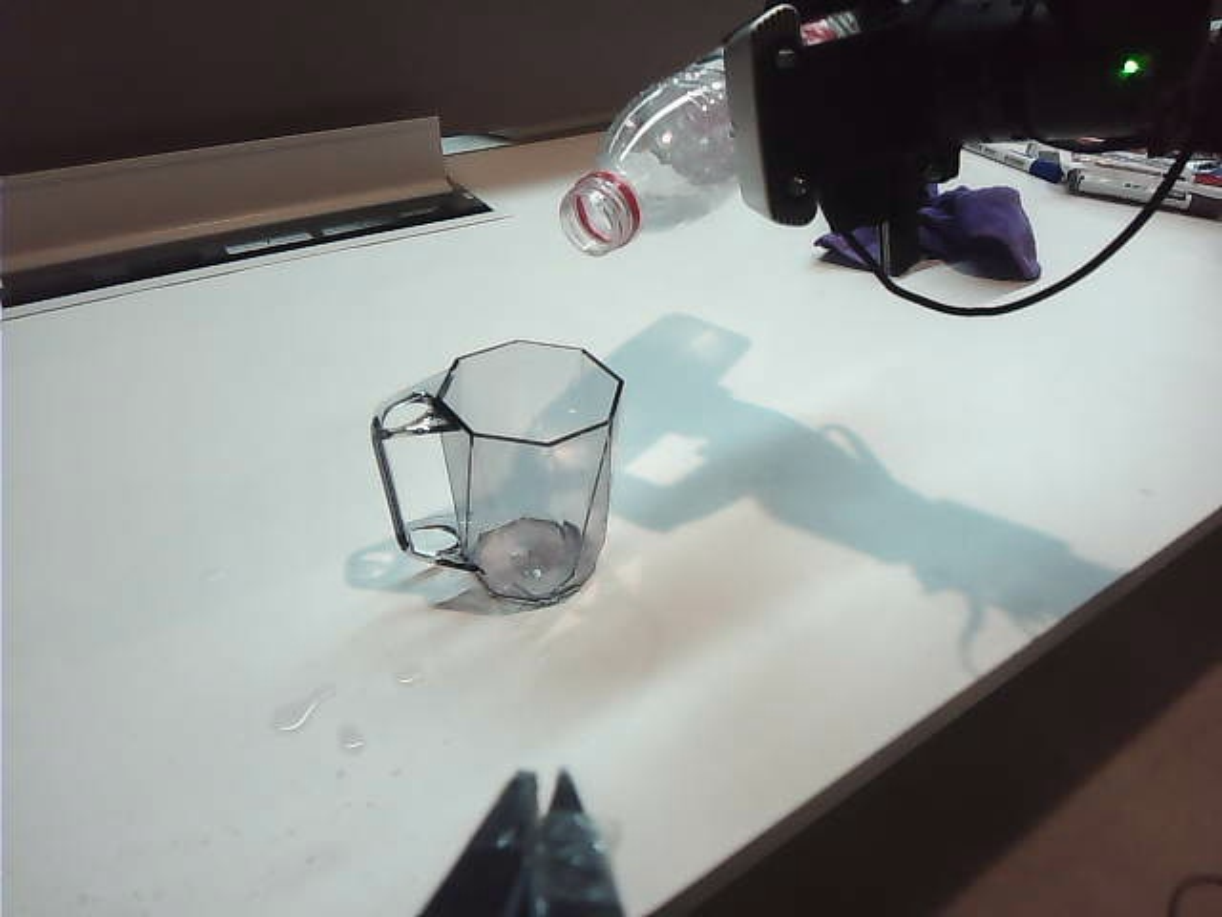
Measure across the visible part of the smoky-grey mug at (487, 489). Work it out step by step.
True size ≈ 11.2 cm
Edge pixels: (476, 579), (505, 342)
Apparent size = sqrt((505 - 476)^2 + (579 - 342)^2) = 239 px
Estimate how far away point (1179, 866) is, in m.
1.042
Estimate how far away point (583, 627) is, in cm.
40.3
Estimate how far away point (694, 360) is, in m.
0.595
